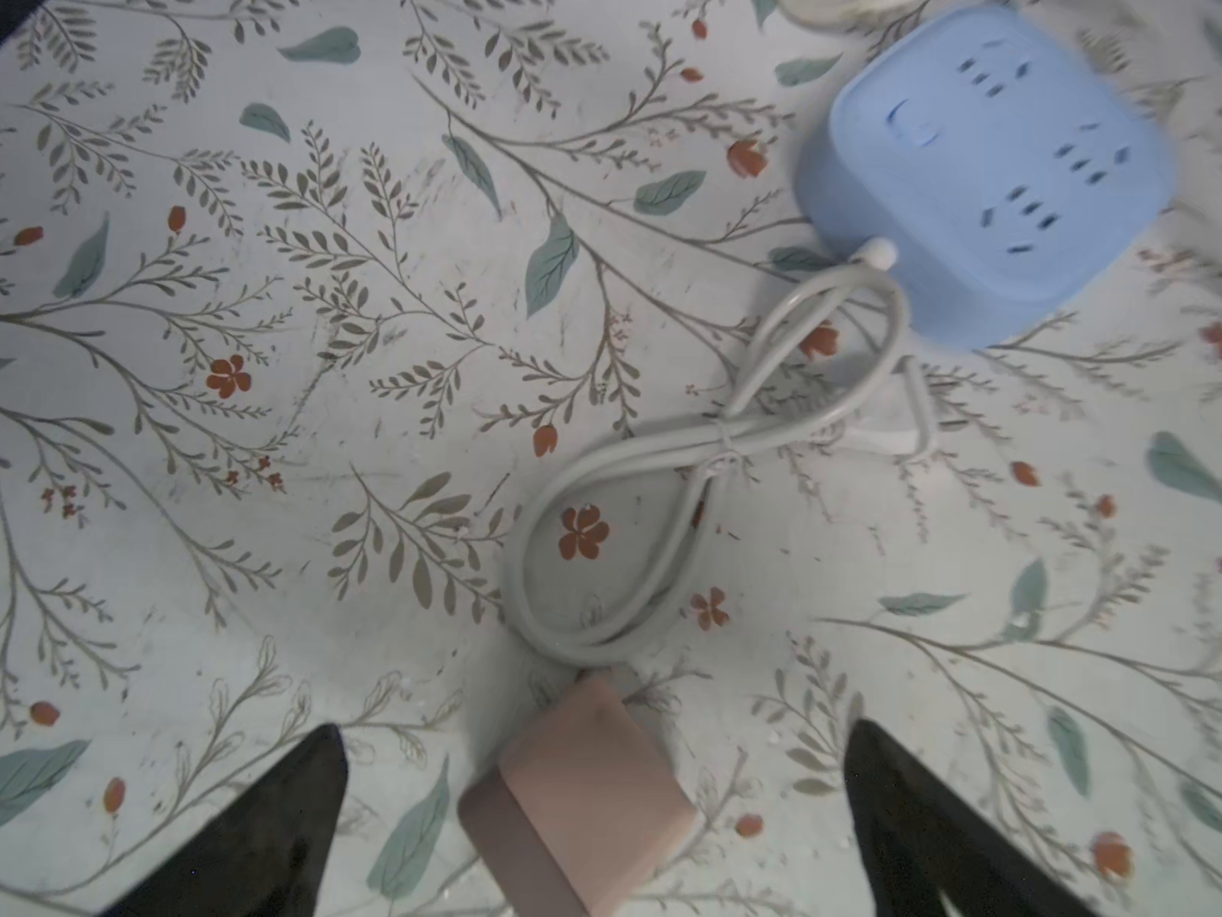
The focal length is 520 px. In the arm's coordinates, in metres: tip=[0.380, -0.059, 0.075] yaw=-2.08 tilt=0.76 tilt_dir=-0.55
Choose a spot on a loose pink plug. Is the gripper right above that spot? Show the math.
Loose pink plug: pixel (575, 793)
Spot straight below the gripper: (584, 722)
Offset right in the image ≈ -0.002 m
Offset up in the image ≈ -0.015 m
Image right, in the arm's axes = (cos(yaw), sin(yaw)) = (cos(-2.08), sin(-2.08)) = (-0.487, -0.873)
Image up, in the arm's axes = (-sin(yaw), cos(yaw)) = (0.873, -0.487)
Move = offset right * image right + offset up * image up = -0.002 * (-0.487, -0.873) + (-0.015) * (0.873, -0.487) = (-0.012, 0.009) m
New position = tip + move = (0.380, -0.059) + (-0.012, 0.009) = (0.368, -0.050) m
Distance to move = sqrt((-0.012)^2 + 0.009^2) = 0.015 m
Lined up (within 0.02 m)? 0.015 < 0.02, so yes
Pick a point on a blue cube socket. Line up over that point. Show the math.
Blue cube socket: pixel (987, 174)
Spot straight below the gripper: (584, 722)
Offset right in the image ≈ 0.130 m
Offset up in the image ≈ 0.151 m
Image right, in the arm's axes = (cos(yaw), sin(yaw)) = (cos(-2.08), sin(-2.08)) = (-0.487, -0.873)
Image up, in the arm's axes = (-sin(yaw), cos(yaw)) = (0.873, -0.487)
Move = offset right * image right + offset up * image up = 0.130 * (-0.487, -0.873) + 0.151 * (0.873, -0.487) = (0.069, -0.187) m
New position = tip + move = (0.380, -0.059) + (0.069, -0.187) = (0.449, -0.246) m
Distance to move = sqrt(0.069^2 + (-0.187)^2) = 0.199 m
Lined up to begin with (within 0.02 m)? 0.199 >= 0.02, so no
